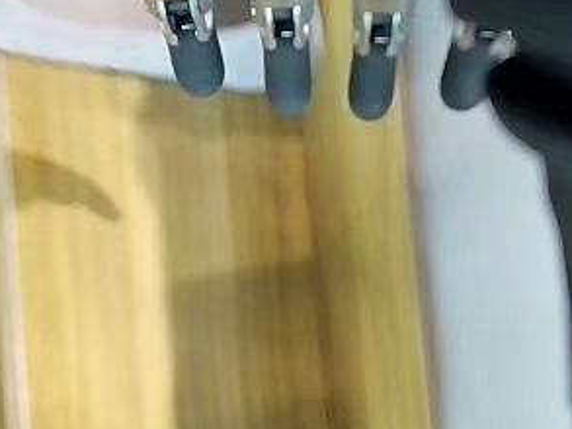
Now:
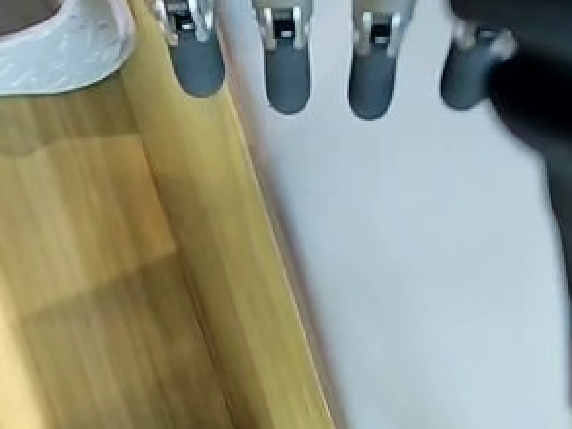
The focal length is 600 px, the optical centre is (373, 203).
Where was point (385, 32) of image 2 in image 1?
on the gripper
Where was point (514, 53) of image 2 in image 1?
on the gripper
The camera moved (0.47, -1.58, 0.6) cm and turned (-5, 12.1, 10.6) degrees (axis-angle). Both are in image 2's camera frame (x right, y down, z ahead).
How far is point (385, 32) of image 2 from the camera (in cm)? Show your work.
In image 1: it moves with the camera, so can't triangulate
Depth ≈ 14.5 cm
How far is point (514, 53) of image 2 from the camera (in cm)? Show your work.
In image 1: it moves with the camera, so can't triangulate
Depth ≈ 7.3 cm
